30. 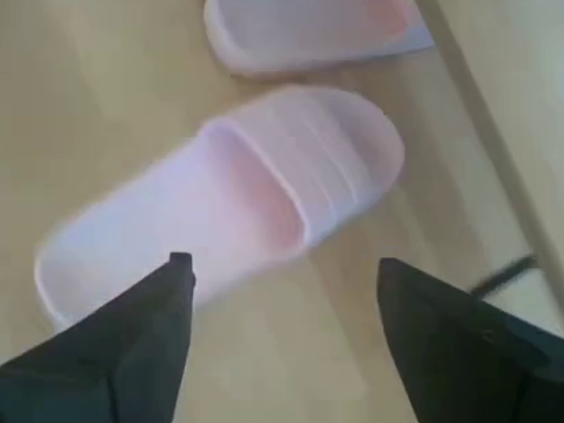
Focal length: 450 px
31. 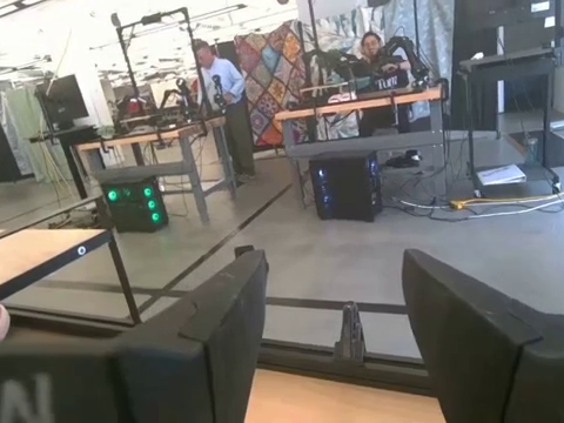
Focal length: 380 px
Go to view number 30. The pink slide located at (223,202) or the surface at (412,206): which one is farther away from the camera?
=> the surface at (412,206)
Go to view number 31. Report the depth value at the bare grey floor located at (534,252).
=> 197.6 cm
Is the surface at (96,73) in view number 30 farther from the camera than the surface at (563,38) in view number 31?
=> no
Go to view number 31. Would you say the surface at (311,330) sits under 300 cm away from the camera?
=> yes
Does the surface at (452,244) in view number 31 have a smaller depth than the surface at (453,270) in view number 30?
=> no
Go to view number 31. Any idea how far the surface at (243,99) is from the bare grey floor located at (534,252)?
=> 277.8 cm
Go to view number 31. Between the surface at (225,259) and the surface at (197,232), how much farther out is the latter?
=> 61.8 cm
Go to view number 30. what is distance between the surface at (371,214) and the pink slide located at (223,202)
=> 10.9 cm
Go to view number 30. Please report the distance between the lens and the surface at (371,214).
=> 32.1 cm
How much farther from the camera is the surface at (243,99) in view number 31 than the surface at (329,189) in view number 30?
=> 341.6 cm
